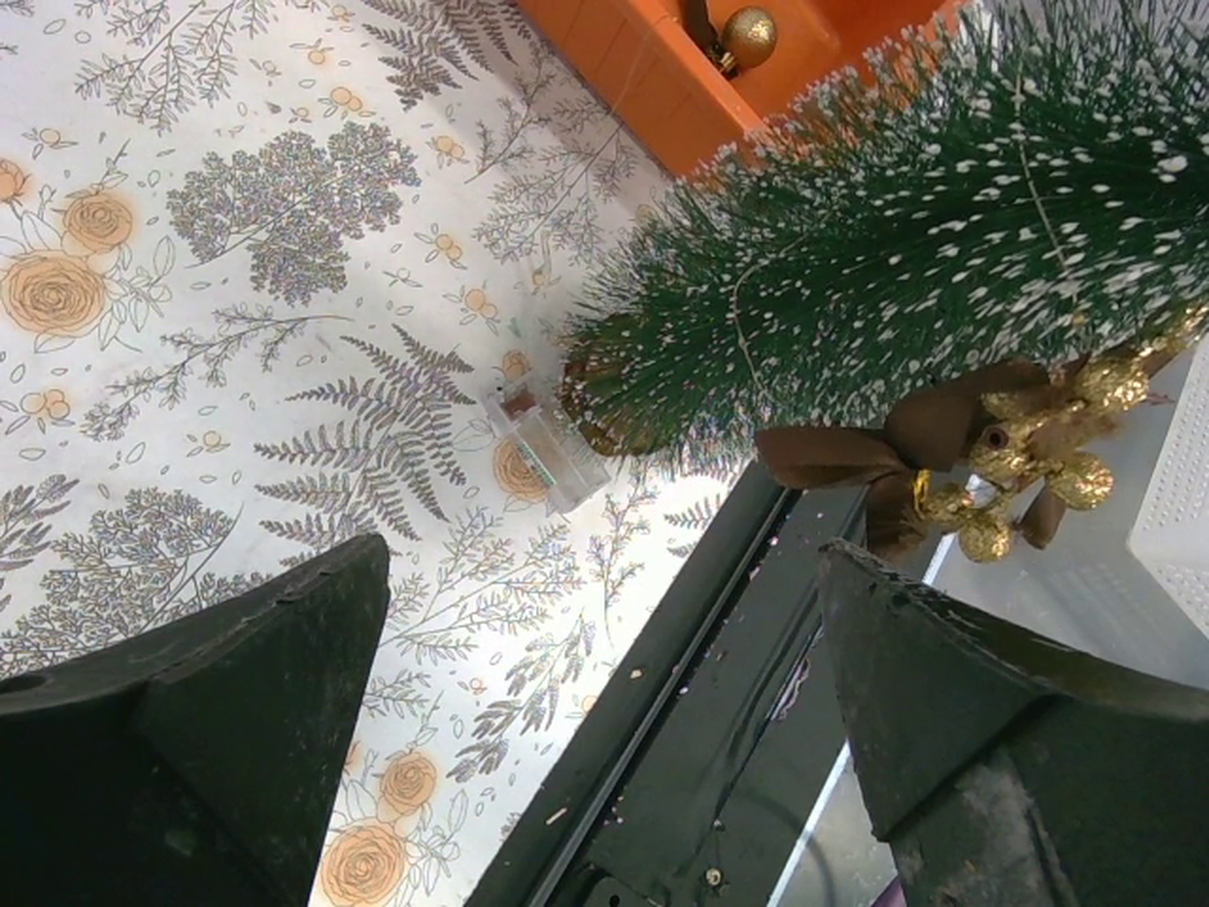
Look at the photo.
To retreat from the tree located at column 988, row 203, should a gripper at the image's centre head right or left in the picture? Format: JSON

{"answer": "left"}

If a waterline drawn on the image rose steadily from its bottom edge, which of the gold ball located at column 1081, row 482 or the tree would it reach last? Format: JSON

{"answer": "the tree"}

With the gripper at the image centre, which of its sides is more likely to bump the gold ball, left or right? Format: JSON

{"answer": "right"}

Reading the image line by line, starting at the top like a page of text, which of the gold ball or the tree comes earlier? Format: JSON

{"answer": "the tree"}

